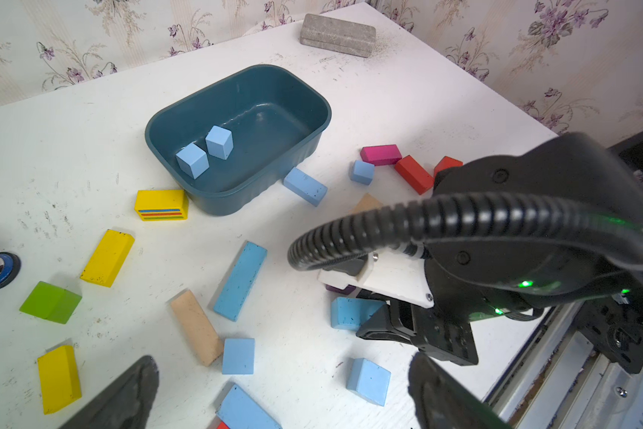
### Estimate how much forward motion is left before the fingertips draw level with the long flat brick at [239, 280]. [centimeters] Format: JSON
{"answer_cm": 17.6}

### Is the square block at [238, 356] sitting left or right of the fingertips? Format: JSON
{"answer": "left"}

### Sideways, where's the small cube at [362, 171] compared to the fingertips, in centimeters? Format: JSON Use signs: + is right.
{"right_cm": 11.9}

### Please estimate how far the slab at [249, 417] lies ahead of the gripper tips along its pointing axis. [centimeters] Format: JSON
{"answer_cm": 7.3}

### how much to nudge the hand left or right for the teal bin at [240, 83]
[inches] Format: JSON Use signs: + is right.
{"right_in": -2.8}

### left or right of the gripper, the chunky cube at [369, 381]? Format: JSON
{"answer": "right"}

